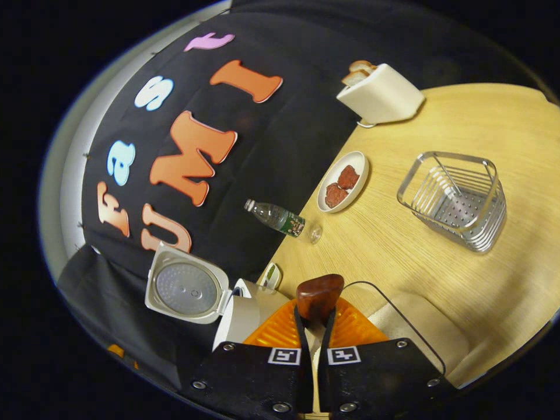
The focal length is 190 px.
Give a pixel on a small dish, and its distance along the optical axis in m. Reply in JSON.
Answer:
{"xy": [270, 275], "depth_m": 0.701}

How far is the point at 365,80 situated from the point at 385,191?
0.29 metres

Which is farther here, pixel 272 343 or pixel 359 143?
pixel 359 143

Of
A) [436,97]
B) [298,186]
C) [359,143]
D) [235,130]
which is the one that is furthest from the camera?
[298,186]

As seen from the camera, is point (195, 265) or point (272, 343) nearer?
point (272, 343)

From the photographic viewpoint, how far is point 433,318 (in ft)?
0.37

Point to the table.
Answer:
[492,280]

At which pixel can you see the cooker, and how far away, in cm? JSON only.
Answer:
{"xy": [238, 315], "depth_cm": 21.5}

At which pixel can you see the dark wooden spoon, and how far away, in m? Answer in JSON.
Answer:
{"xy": [319, 294], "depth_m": 0.091}

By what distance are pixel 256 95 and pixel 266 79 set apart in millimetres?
90

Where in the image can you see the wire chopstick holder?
[454, 198]

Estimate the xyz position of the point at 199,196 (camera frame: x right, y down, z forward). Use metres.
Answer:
(-0.346, -0.063, 0.741)

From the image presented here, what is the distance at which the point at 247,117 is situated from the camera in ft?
2.07

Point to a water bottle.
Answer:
(282, 220)

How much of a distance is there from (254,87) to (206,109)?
212 millimetres

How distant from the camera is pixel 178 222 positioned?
0.78 m

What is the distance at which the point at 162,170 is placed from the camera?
0.68 m

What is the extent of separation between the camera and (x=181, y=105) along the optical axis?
580 mm

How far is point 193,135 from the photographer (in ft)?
2.09

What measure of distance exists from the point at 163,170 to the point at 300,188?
611mm

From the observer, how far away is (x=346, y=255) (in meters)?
0.36

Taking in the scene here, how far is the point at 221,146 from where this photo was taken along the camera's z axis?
0.67 m

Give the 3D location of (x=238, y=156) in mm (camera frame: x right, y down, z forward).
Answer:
(-166, -236, 690)
